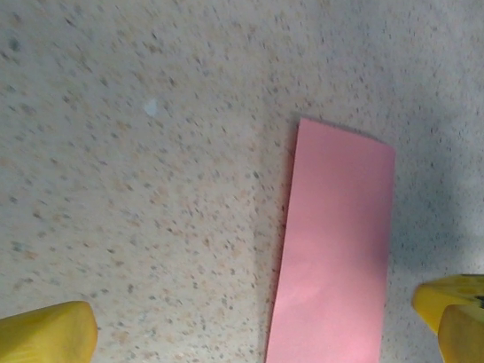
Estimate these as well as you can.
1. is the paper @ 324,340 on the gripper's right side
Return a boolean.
true
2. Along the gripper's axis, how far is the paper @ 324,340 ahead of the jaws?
~4.2 inches
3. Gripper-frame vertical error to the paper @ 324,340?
down: 5.2 inches
